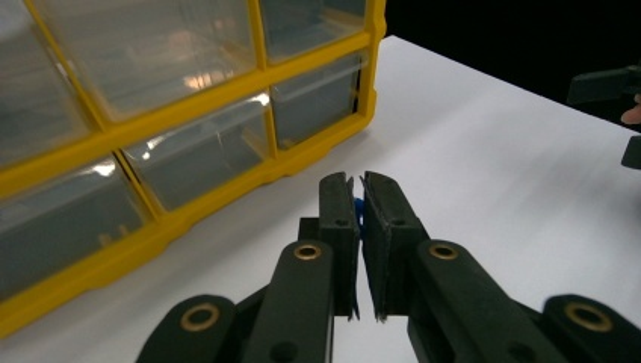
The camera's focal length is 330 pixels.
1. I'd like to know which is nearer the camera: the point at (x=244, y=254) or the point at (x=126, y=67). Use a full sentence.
The point at (x=244, y=254) and the point at (x=126, y=67) differ in depth, and the closer of them is the point at (x=126, y=67).
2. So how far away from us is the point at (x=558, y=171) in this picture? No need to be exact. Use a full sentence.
The point at (x=558, y=171) lies at roughly 35 centimetres from the camera.
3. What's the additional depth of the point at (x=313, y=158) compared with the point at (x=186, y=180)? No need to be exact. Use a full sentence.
With the point at (x=186, y=180) set to zero depth, the point at (x=313, y=158) sits at 8 centimetres.
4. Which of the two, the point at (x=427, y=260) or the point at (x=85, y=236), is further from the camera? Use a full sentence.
Between the point at (x=427, y=260) and the point at (x=85, y=236), the more distant from the lens is the point at (x=85, y=236).
